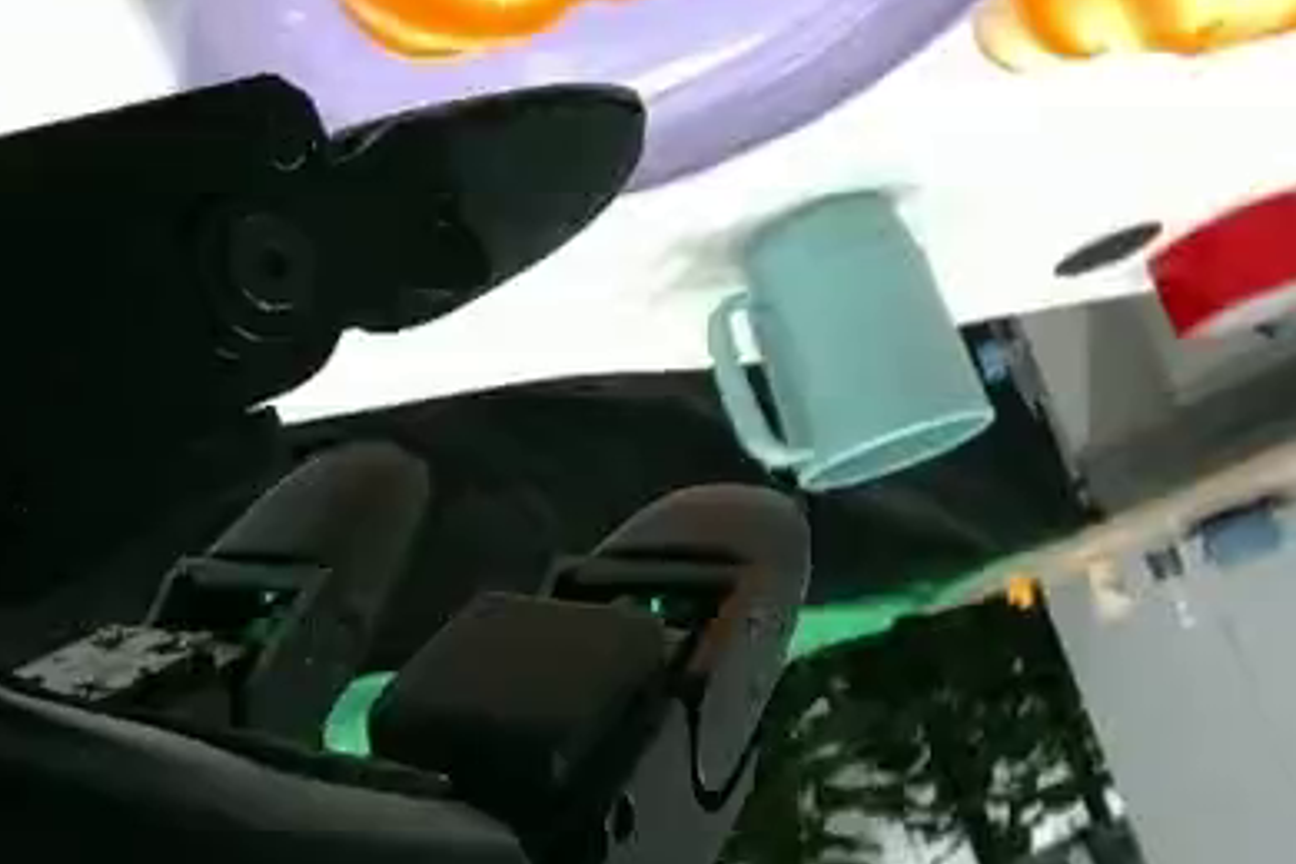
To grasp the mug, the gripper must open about 87 mm.
